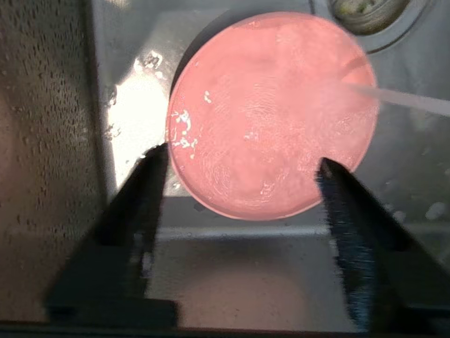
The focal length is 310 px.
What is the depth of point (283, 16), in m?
0.236
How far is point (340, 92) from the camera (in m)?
0.279
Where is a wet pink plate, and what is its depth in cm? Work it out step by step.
Position in the image: (266, 115)
Opposite edges: (189, 191), (352, 39)
Size in pixels = √((352 - 189)² + (191 - 39)²) = 223 px
Actual size ≈ 19.4 cm
Distance from the camera = focal length · actual size / size in pixels = 310 · 19.4 / 223 = 27.0 cm
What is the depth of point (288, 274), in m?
0.323
